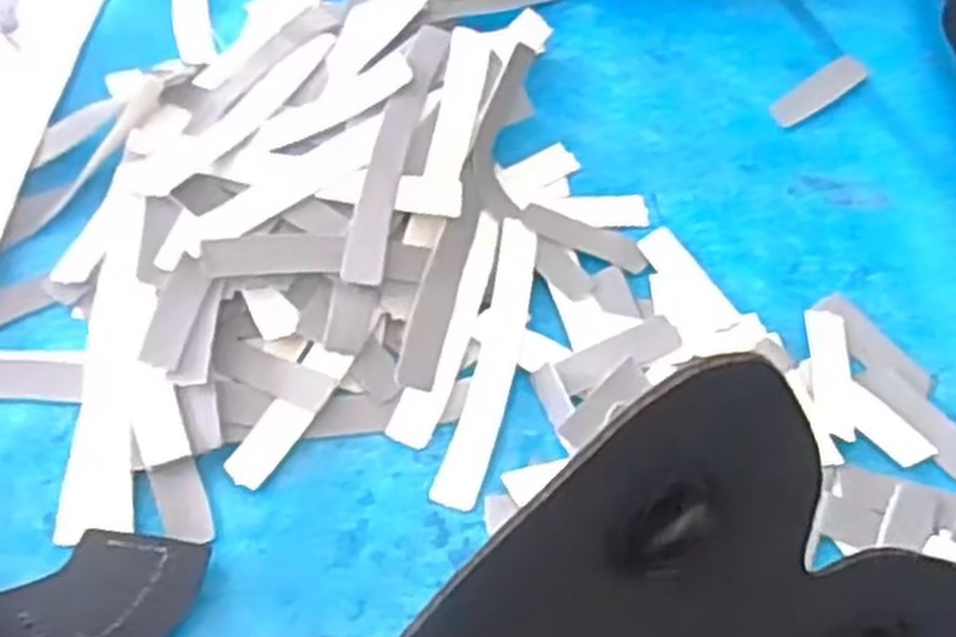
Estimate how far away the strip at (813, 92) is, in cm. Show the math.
Endpoints: (775, 122), (862, 63)
Real size ≈ 4.1 cm
Apparent size = sqrt((862 - 775)^2 + (122 - 63)^2) = 105 px
Focal length ≈ 980 px
Distance from the camera = focal length * real size / apparent size = 980 * 4.1 / 105 = 38.3 cm
